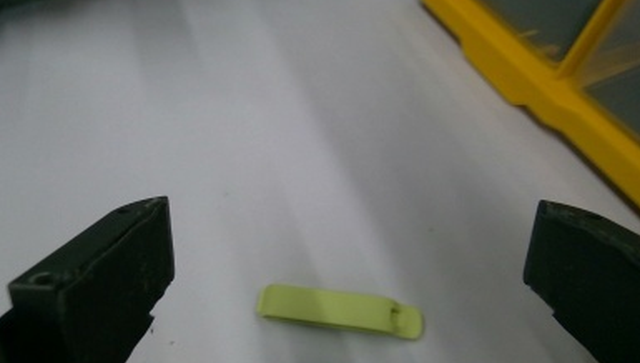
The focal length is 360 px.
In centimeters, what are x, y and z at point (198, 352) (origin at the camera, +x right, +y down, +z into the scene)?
(-5.0, 7.1, 14.8)

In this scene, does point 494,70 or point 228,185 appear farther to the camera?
point 494,70

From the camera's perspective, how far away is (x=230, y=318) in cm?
15.5

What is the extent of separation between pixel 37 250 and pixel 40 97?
0.12 meters

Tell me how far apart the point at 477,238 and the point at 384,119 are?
0.09 meters

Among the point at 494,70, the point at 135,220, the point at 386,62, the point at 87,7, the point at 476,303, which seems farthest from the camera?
the point at 87,7

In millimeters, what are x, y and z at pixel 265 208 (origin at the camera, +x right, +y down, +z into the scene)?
(-28, 14, 184)

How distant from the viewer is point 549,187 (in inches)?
7.32

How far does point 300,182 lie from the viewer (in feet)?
0.63

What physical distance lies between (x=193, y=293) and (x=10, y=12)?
0.31 m

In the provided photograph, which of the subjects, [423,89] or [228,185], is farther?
[423,89]

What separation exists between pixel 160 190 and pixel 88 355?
0.471ft

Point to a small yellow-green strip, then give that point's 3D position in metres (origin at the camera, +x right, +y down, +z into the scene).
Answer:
(341,312), at (0.009, 0.053, 0.147)

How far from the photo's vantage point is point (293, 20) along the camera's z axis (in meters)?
0.27

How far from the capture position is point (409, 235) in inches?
6.84

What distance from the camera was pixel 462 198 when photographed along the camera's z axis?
0.18 metres

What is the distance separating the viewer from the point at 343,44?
25.6 cm

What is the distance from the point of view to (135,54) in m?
0.26
